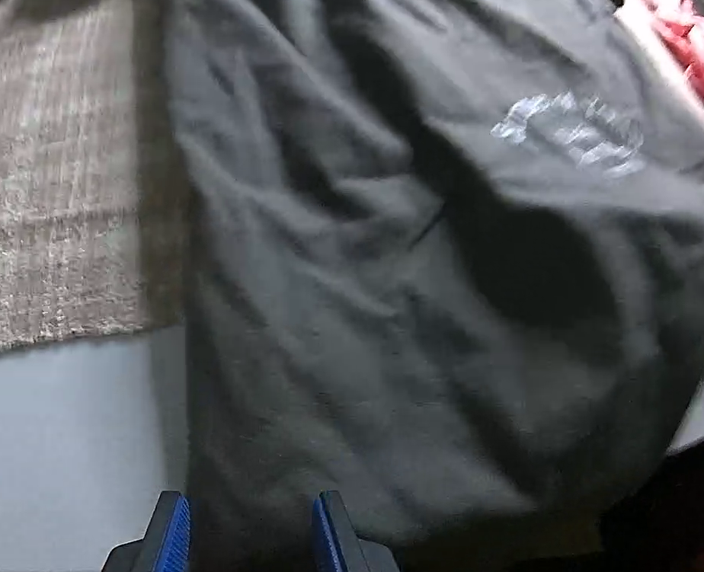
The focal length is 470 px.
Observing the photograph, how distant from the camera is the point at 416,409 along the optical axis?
0.141 meters

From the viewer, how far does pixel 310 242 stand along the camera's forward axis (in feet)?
0.519

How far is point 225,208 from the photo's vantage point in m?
0.153

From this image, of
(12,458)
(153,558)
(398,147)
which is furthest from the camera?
(398,147)

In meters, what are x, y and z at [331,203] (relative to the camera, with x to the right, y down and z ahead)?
(-0.007, -0.030, 0.167)

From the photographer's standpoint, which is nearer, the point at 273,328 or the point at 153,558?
the point at 153,558

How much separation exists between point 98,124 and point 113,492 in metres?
0.167

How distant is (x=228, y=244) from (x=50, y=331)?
0.259 ft

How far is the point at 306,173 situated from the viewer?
0.171 metres

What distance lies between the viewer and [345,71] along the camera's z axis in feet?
0.654

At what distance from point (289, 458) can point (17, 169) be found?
7.20 inches

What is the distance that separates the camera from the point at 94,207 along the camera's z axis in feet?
0.571

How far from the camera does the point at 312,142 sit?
176 mm

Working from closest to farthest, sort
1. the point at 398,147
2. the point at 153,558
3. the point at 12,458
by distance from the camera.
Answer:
the point at 153,558, the point at 12,458, the point at 398,147

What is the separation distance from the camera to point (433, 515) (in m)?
0.127

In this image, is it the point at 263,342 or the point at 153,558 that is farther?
the point at 263,342

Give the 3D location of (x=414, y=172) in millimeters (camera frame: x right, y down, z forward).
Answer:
(26, -45, 180)

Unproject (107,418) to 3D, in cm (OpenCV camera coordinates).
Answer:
(-8.6, 4.5, 14.4)

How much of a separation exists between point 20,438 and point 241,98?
160 millimetres

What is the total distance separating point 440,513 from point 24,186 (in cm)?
21.4

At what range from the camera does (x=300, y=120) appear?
18.0 centimetres

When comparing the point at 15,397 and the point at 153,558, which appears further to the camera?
the point at 15,397

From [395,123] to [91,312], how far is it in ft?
0.467
